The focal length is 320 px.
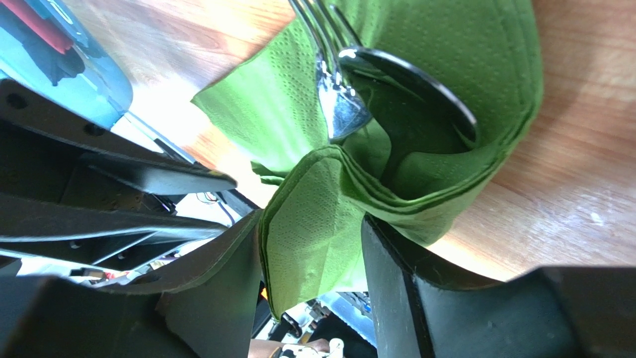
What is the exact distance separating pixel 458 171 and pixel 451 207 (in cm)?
1.4

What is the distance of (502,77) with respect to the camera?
62mm

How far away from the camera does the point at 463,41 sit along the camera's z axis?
0.205 ft

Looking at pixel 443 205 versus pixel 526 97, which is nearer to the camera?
pixel 526 97

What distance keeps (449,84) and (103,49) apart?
35.9 centimetres

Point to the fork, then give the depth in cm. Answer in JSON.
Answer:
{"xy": [337, 101], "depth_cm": 10.3}

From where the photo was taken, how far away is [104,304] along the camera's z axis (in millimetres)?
42

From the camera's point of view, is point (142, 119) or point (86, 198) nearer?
point (86, 198)

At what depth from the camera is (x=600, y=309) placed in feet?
0.101

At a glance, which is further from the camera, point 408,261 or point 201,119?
point 201,119

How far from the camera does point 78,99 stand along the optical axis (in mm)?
330

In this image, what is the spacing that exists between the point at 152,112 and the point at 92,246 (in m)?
0.294

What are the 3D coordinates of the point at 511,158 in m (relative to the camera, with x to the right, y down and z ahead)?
(0.049, -0.005, 0.079)

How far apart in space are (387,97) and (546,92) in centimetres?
3.6

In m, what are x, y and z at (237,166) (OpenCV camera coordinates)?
(-0.074, -0.011, 0.314)

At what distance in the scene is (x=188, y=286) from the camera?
0.061m

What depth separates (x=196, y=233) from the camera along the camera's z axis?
0.602 ft

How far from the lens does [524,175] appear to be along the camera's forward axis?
7.9 centimetres

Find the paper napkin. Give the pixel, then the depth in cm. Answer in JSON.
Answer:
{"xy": [321, 201], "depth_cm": 13.6}
